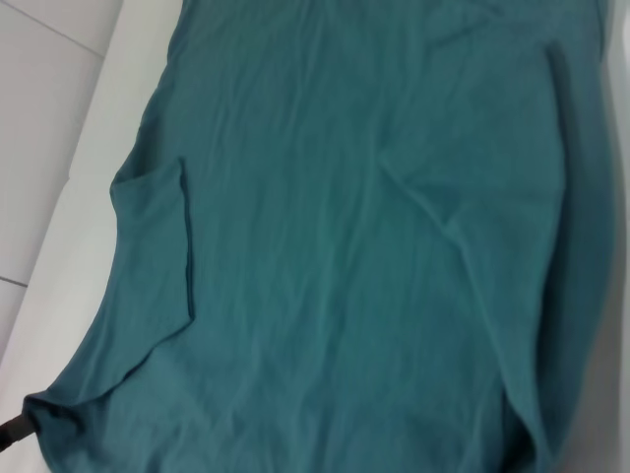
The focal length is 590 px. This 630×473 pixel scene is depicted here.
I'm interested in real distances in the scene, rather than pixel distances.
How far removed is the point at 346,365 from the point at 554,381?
0.101m

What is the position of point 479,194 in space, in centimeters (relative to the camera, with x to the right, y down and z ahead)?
(7.0, -1.9, 26.3)

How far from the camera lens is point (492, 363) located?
0.235 m

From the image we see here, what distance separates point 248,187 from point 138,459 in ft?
0.659

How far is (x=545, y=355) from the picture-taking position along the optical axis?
222mm

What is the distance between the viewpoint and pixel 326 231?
0.340m

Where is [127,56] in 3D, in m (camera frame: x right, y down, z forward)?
(-0.272, -0.257, 0.849)

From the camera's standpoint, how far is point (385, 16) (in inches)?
14.74

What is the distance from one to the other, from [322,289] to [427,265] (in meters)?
0.072

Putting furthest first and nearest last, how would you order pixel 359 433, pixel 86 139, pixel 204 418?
1. pixel 86 139
2. pixel 204 418
3. pixel 359 433

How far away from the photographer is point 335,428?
0.282m

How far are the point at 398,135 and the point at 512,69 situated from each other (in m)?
0.069

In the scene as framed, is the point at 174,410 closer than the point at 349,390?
No

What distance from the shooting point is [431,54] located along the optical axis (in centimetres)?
32.4

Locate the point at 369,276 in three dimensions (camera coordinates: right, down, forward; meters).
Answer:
(0.025, 0.019, 0.299)

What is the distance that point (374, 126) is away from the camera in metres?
0.341

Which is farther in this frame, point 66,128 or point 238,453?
point 66,128

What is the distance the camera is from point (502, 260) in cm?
24.4

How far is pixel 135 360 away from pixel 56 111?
59.0 centimetres

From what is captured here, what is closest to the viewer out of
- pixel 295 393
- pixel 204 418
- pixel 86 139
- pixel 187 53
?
pixel 295 393

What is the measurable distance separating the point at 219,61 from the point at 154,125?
11.4 centimetres

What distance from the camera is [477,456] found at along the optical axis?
0.226 metres

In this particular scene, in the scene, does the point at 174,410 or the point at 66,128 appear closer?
the point at 174,410
